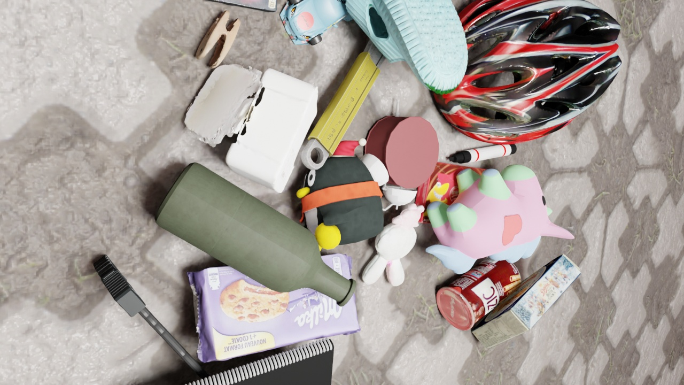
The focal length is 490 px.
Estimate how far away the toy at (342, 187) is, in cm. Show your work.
Edges: (343, 140), (343, 245)
Actual size across the line of sight ≈ 12.1 cm
Apparent size = 245 - 140 = 105 px
Distance = focal length · actual size / apparent size = 490 · 12.1 / 105 = 56.5 cm
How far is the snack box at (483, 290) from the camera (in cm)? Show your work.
Edges: (442, 316), (517, 267)
Actual size across the line of sight ≈ 13.9 cm
Apparent size = √((517 - 442)² + (316 - 267)²) = 90 px
Distance = focal length · actual size / apparent size = 490 · 13.9 / 90 = 75.7 cm
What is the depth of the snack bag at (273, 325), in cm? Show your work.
Edges: (194, 316), (355, 297)
Actual size across the line of sight ≈ 18.1 cm
Apparent size = √((355 - 194)² + (316 - 297)²) = 162 px
Distance = focal length · actual size / apparent size = 490 · 18.1 / 162 = 54.7 cm
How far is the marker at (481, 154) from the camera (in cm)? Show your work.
Edges: (447, 159), (516, 148)
Actual size across the line of sight ≈ 10.7 cm
Apparent size = √((516 - 447)² + (159 - 148)²) = 70 px
Distance = focal length · actual size / apparent size = 490 · 10.7 / 70 = 74.9 cm
